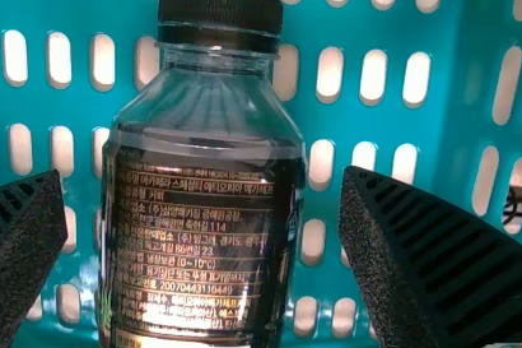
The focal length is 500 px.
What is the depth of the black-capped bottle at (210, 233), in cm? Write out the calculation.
Physical size ~ 6.1 cm
Edges: (101, 227), (296, 238)
Size in the image = sqrt((296 - 101)**2 + (238 - 227)**2) = 195 px
Distance from the camera = focal length * physical size / size in the image = 500 * 6.1 / 195 = 15.6 cm
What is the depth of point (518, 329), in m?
0.080
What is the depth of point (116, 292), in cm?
15.6
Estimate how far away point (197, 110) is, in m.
0.145
